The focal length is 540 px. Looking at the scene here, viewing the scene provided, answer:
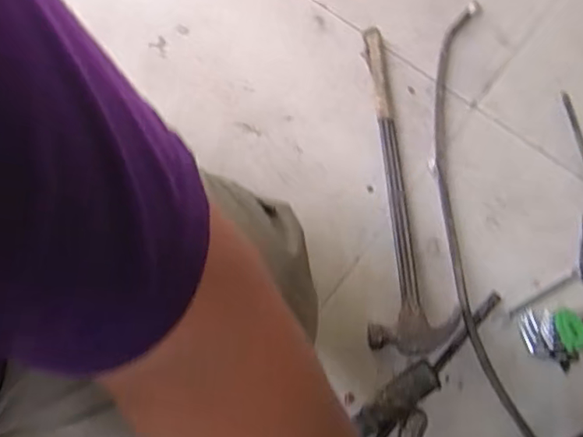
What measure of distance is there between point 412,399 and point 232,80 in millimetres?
494

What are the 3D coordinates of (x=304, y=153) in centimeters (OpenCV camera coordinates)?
(1.8, -9.0, 75.0)

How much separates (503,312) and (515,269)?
62mm

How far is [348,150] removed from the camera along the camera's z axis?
0.74 metres

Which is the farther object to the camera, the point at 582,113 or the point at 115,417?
the point at 582,113

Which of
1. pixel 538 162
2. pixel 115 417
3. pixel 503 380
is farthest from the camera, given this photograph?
pixel 538 162

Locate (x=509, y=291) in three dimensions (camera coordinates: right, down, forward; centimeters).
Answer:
(28.1, 9.5, 68.8)

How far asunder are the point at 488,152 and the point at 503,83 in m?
0.10

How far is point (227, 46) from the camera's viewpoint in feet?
2.58

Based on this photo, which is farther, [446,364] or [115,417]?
[446,364]

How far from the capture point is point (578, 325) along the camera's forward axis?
25.57 inches

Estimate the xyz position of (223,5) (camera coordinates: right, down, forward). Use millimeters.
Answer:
(-100, -313, 805)

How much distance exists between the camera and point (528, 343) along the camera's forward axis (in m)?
0.66

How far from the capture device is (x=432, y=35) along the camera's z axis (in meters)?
0.78

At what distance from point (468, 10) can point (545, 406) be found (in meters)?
0.54

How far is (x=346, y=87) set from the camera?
29.57 inches

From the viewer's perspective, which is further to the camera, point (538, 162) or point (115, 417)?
point (538, 162)

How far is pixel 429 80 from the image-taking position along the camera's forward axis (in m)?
0.76

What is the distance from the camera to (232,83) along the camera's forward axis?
0.77 metres

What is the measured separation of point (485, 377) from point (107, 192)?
607 mm

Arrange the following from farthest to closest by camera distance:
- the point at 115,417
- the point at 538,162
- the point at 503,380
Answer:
the point at 538,162
the point at 503,380
the point at 115,417

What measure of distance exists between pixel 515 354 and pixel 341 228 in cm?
27.0

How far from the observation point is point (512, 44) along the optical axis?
30.23 inches
